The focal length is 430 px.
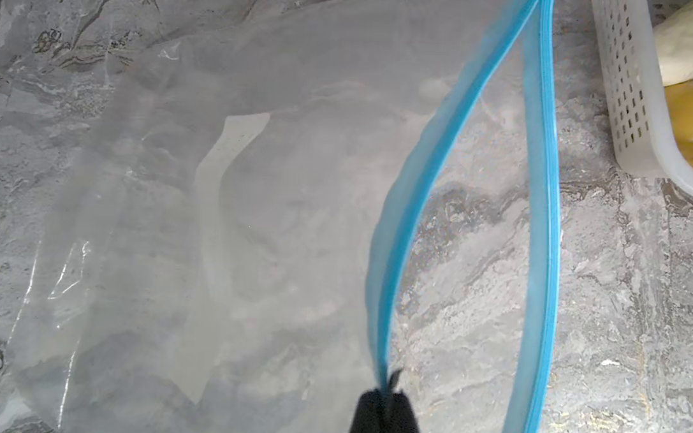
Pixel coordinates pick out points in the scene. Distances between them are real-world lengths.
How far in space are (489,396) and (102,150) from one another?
1.142ft

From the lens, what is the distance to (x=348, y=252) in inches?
13.36

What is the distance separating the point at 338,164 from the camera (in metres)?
0.348

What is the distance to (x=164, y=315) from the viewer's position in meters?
0.339

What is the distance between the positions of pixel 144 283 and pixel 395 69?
0.829ft

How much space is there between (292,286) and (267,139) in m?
0.112

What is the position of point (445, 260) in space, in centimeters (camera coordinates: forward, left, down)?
(33.6, -7.9, 3.1)

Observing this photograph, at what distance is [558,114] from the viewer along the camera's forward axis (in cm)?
34.6

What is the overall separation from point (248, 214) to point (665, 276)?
13.31 inches

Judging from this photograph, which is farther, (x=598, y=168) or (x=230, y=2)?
(x=230, y=2)

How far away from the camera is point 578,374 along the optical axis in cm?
32.1

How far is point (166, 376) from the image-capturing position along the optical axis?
33.4 cm

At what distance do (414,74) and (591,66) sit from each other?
0.159 metres

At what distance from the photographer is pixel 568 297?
1.075 ft

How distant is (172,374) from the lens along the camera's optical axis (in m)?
0.334

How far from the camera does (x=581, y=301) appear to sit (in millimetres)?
327

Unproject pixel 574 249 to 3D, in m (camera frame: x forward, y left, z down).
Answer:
(0.332, -0.185, 0.024)

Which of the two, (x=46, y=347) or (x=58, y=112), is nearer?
(x=46, y=347)

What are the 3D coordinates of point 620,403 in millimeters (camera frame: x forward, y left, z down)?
(317, -208, 131)

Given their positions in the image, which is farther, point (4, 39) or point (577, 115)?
point (4, 39)

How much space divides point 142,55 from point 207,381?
25.0 cm
